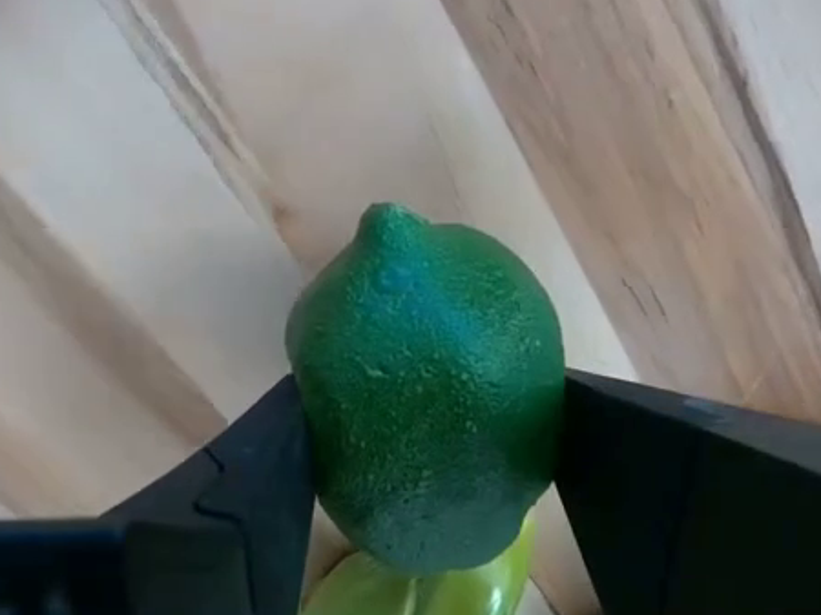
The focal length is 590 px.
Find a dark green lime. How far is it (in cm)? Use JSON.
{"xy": [426, 413], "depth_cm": 8.4}
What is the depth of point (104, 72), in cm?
10.9
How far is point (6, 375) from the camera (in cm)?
13.6
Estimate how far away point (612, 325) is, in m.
0.14
